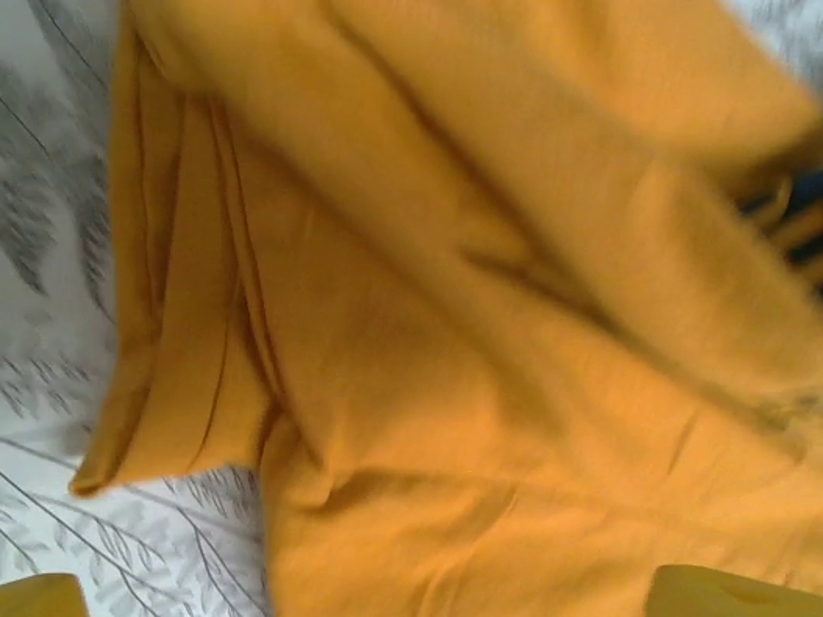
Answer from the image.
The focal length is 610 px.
to point at the cloth at column 473, row 389 how must the gripper move in left right and up down
Answer: 28 millimeters to the right, then 3 millimeters up
Determine the axial distance between the fingertips and the cloth at column 473, row 389.
Answer: roughly 64 millimeters
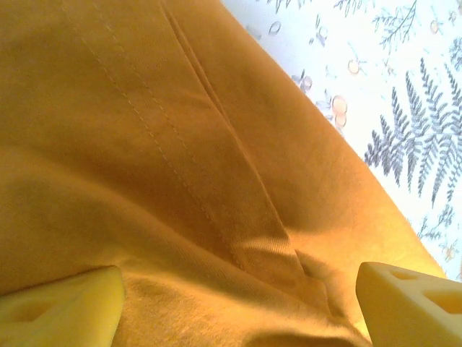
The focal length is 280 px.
to point at the cloth at column 216, row 181 how must the gripper move in left right and up down
Answer: 8 millimeters to the left, then 27 millimeters up
Determine the axial distance between the fingertips and the cloth at column 216, row 181.
Answer: roughly 17 millimeters
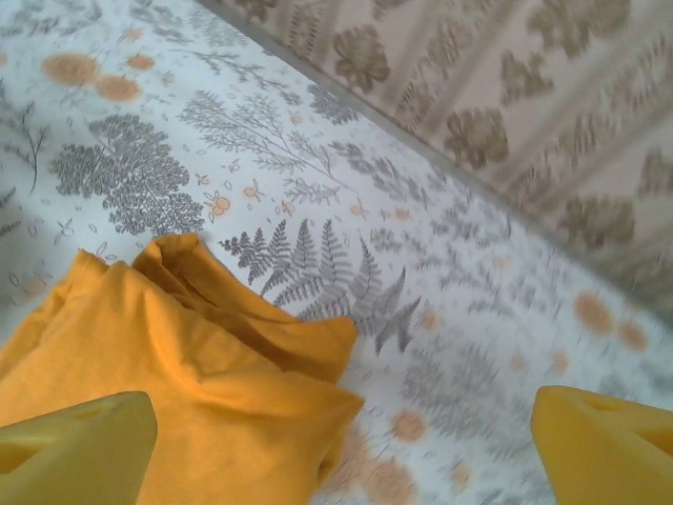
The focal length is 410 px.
Determine the axial distance between the fingertips and the shirt at column 179, row 389.
Answer: roughly 94 millimeters
